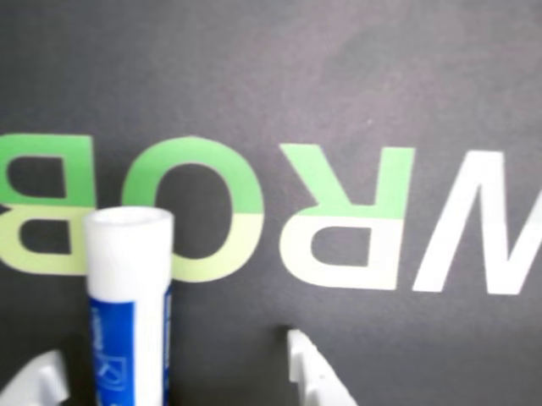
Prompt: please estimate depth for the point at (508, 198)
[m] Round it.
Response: 0.08 m

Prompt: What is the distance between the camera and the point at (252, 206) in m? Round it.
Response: 0.08 m

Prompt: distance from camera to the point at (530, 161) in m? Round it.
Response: 0.08 m

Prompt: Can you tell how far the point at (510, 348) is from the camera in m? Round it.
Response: 0.09 m

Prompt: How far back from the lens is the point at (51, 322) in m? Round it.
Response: 0.09 m

